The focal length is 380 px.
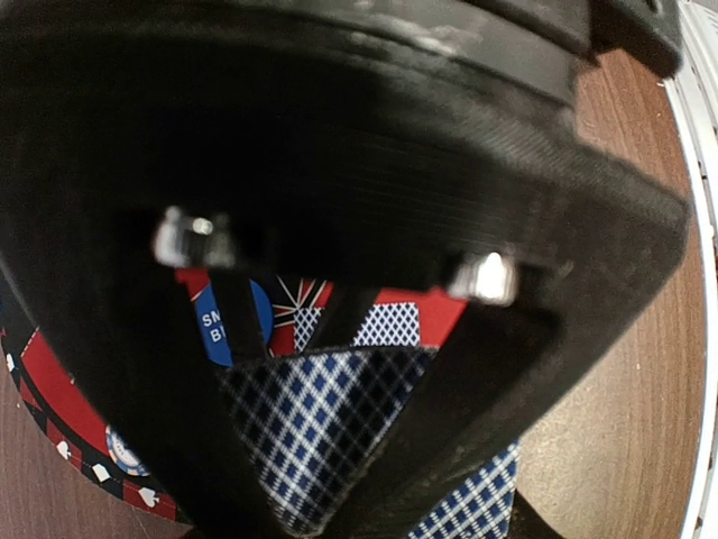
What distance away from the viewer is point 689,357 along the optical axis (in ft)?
0.54

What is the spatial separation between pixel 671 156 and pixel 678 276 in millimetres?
83

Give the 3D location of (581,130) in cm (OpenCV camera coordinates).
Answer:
(13.2, -9.3, 19.6)

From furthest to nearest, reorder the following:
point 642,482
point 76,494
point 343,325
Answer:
point 76,494
point 642,482
point 343,325

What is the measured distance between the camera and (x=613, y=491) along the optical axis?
6.17 inches

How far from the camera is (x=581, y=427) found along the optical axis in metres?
0.17

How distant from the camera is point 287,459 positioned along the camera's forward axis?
0.224 feet

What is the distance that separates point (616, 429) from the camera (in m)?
0.16

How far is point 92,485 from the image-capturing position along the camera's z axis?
0.609 feet

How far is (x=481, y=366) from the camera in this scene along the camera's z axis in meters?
0.04

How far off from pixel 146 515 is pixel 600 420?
0.28m

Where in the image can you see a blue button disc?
(211,336)

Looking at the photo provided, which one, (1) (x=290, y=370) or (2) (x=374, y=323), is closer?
(1) (x=290, y=370)

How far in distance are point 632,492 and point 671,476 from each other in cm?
3.0

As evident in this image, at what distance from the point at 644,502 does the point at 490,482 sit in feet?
0.61

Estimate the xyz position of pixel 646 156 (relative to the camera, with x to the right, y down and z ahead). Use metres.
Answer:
(0.178, -0.079, 0.189)

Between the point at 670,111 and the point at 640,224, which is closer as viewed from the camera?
the point at 640,224

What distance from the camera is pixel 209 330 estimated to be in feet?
0.62
